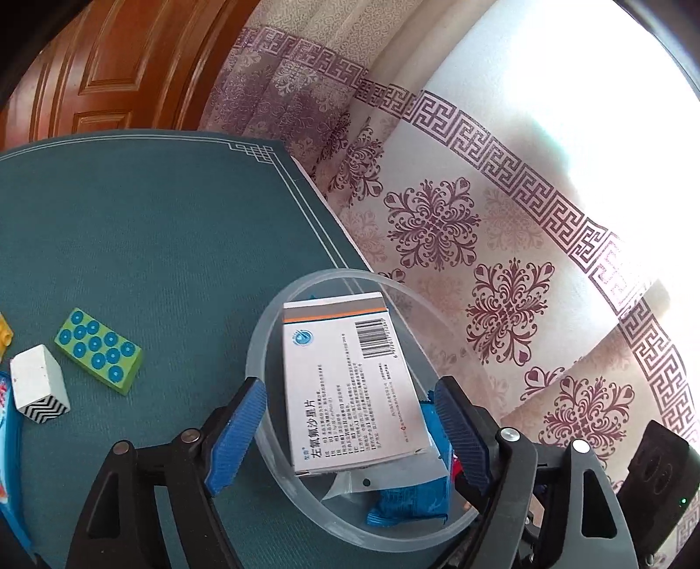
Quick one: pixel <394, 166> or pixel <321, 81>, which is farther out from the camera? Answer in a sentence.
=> I think pixel <321, 81>.
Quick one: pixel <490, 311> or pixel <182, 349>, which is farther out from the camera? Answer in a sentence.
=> I think pixel <490, 311>.
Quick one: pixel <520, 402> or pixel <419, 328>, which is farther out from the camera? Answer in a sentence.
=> I think pixel <419, 328>.
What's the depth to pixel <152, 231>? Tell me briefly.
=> 18.3 cm from the camera.
